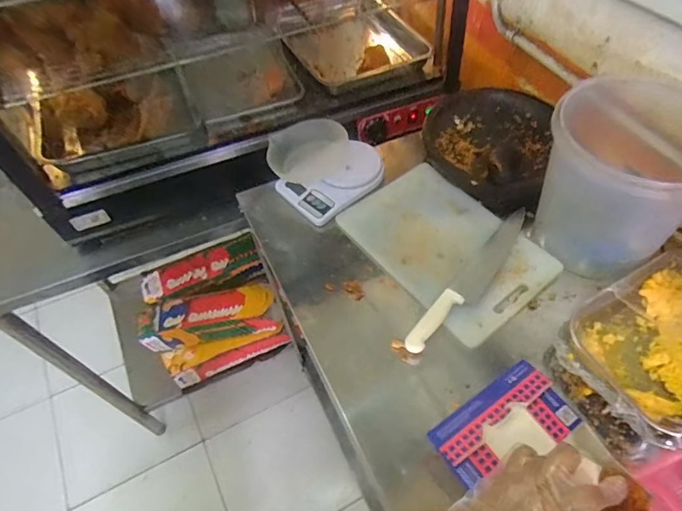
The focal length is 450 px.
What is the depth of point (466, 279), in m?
0.744
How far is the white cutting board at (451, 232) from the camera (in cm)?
80.0
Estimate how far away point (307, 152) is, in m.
0.858
